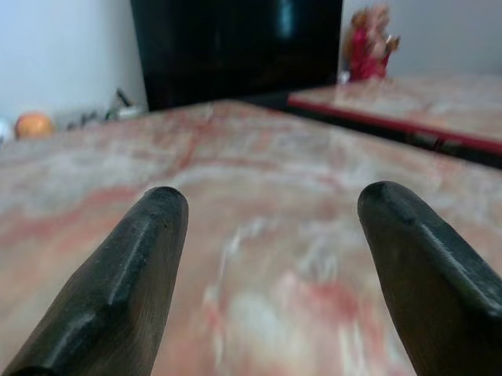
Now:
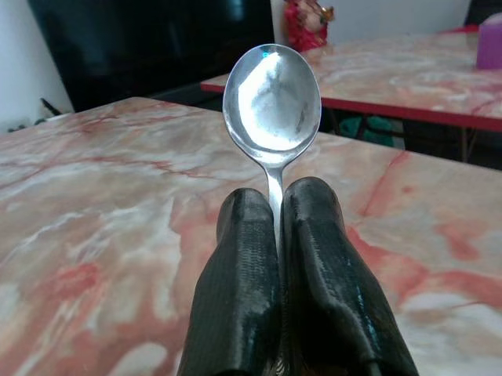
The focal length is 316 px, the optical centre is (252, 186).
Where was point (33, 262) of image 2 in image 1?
[260, 271]
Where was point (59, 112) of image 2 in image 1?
[130, 103]
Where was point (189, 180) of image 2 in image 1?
hidden
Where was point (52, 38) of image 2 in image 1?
[145, 33]
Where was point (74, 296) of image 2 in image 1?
[344, 319]
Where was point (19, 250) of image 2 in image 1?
[230, 254]
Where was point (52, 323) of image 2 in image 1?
[344, 350]
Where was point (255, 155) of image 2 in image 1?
out of view
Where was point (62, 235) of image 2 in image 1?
[270, 243]
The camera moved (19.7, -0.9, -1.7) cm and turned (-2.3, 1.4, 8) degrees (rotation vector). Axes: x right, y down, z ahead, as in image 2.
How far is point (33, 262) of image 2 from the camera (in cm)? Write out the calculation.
Same point in image 1: (260, 271)
Lens distortion: small
Corrected for the turn = (260, 271) rotated by (2.3, -1.4, -8) degrees = (263, 256)
Shift in x = 263 - 33 = 230 px
Pixels from centre = 263 - 252 = 11 px
Depth = (focal length × move right - pixels from centre × move ahead) / shift = (316 × 19.7 - 11 × (-1.7)) / 230 = (6225.2 - (-18.7)) / 230 = 6243.9 / 230 = 27.1 cm
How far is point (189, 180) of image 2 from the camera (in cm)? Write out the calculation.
Same point in image 1: hidden, so can't triangulate
Depth by eye ≈ 36.1 cm
